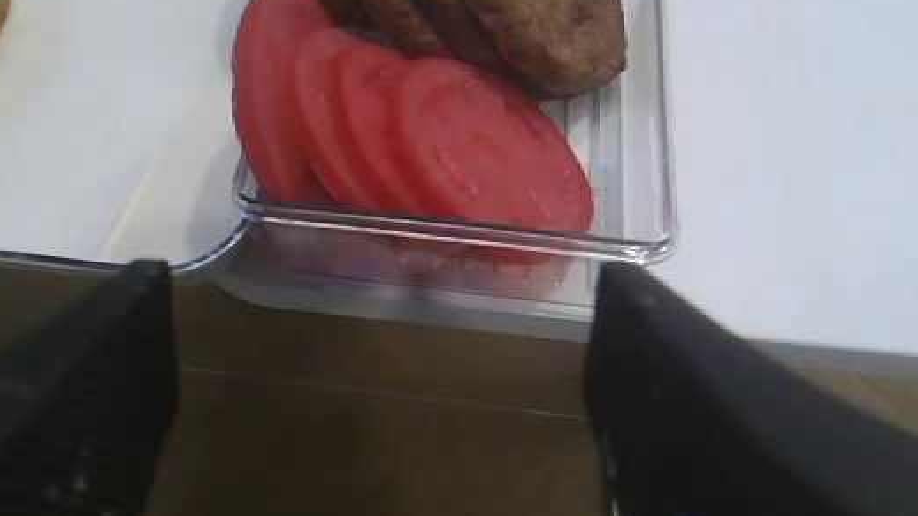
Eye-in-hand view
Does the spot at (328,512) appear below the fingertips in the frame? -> Yes.
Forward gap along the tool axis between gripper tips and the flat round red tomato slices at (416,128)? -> Measured along the approach axis, the fingertips are short of the flat round red tomato slices at (416,128) by 151 mm.
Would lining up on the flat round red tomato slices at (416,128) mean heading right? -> Yes.
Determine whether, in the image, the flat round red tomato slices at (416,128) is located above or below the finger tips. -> In the image, the flat round red tomato slices at (416,128) is above the finger tips.
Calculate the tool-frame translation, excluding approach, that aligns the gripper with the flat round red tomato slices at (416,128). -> The alignment correction needed for the flat round red tomato slices at (416,128) in the gripper's frame is 11 mm right and 27 mm down.
